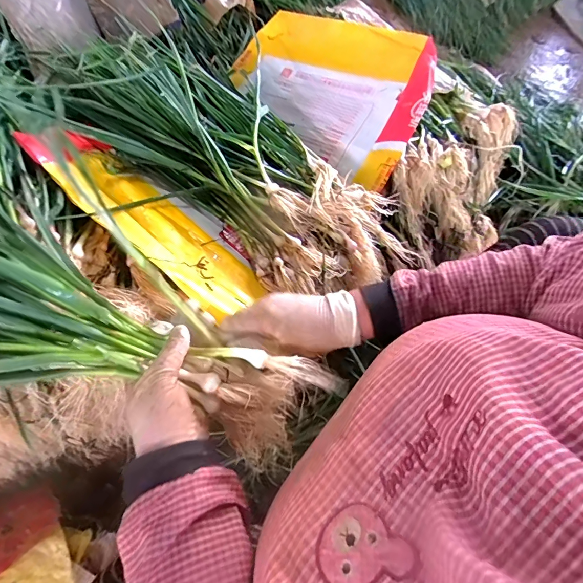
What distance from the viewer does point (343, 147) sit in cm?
72.8

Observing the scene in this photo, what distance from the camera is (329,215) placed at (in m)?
0.621

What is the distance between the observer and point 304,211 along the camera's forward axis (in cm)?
61.3

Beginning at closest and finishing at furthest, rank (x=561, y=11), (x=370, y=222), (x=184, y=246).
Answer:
1. (x=184, y=246)
2. (x=370, y=222)
3. (x=561, y=11)

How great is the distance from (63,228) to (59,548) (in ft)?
1.676

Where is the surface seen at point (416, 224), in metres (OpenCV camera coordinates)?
(0.237, -0.128, 0.732)

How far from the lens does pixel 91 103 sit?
0.578 metres

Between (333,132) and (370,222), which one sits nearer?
(370,222)

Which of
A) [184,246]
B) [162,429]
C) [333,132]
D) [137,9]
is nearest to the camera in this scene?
[162,429]

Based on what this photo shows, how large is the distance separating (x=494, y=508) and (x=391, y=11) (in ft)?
5.271

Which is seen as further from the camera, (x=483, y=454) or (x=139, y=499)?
(x=139, y=499)

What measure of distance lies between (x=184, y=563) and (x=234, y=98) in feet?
2.247

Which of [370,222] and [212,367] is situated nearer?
[212,367]

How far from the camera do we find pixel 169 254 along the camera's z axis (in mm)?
541

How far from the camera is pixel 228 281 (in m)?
0.560

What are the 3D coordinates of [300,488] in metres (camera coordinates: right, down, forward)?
(0.006, 0.132, 0.261)

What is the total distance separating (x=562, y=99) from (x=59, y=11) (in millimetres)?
1588

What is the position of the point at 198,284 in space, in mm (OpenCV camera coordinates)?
(-129, -10, 532)

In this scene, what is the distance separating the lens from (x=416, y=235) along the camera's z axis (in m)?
0.736

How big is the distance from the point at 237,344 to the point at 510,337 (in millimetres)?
242

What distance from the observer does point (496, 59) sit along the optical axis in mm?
1490

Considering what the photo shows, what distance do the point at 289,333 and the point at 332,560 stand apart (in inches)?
7.56

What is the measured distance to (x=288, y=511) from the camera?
0.813 feet
